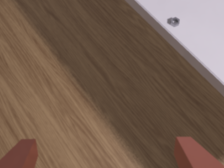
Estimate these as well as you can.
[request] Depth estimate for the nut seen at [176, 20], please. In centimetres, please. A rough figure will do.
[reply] 37 centimetres.
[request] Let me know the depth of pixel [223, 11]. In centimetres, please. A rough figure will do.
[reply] 38 centimetres.
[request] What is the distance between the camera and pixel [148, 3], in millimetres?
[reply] 389 millimetres.
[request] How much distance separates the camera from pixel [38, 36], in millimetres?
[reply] 1315 millimetres.
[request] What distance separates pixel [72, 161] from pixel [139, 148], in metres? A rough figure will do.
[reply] 0.32 metres.
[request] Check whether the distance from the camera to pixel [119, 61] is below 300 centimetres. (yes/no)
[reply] Yes.
